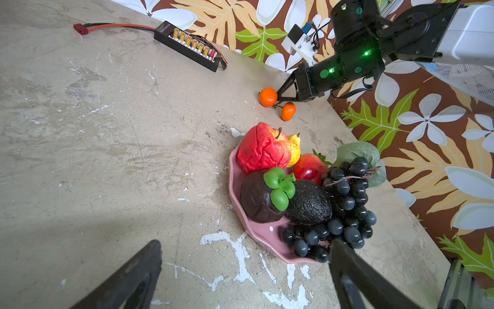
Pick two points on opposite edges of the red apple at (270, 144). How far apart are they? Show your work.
Real size ≈ 7.1 cm
Edges: (238, 150), (289, 142)
Apparent size = √((289 - 238)² + (150 - 142)²) = 52 px
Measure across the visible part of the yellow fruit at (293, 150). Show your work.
Real size ≈ 4.9 cm
Edges: (292, 165), (295, 134)
Apparent size = √((295 - 292)² + (165 - 134)²) = 31 px
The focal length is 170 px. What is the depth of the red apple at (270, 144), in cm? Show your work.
Distance = focal length × real size / apparent size = 170 × 7.1 / 52 = 23.2 cm
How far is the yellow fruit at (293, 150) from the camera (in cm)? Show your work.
Distance = focal length × real size / apparent size = 170 × 4.9 / 31 = 26.9 cm
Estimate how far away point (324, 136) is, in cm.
51.2
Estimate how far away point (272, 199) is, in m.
0.188
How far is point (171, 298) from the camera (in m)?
0.151
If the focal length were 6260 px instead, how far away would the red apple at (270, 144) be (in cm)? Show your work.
Distance = focal length × real size / apparent size = 6260 × 7.1 / 52 = 854.7 cm
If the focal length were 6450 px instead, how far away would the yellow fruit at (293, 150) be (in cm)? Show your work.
Distance = focal length × real size / apparent size = 6450 × 4.9 / 31 = 1019.5 cm
